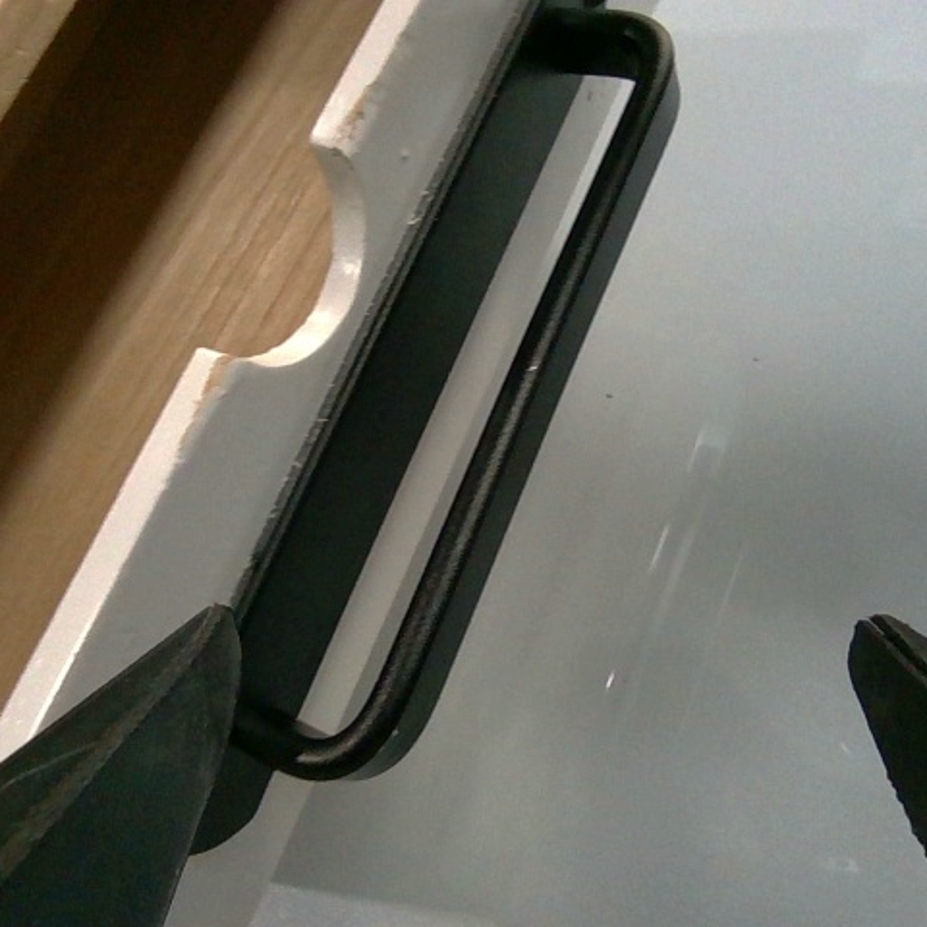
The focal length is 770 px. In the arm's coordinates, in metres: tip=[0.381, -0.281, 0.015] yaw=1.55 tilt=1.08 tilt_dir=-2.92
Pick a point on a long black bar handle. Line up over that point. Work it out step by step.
Long black bar handle: at (607, 43)
Where the gripper would land: (725, 797)
Gap right in the picture ≈ 0.018 m, after correcting for the viewing angle (in raw pixels, the point is left of the landing spot)
Gap up in the picture ≈ 0.125 m
Picture right, in the arm's axes = (cos(yaw), sin(yaw)) = (cos(1.55), sin(1.55)) = (0.021, 1.000)
Picture up, in the arm's axes = (-sin(yaw), cos(yaw)) = (-1.000, 0.021)
Move = gap right · picture right + gap up · picture up = 0.018 · (0.021, 1.000) + 0.125 · (-1.000, 0.021) = (-0.125, 0.021) m
New position = tip + move = (0.381, -0.281) + (-0.125, 0.021) = (0.256, -0.260) m
Distance to move = √((-0.125)² + 0.021²) = 0.127 m
Lined up already (within 0.02 m)? 0.127 ≥ 0.02, so no
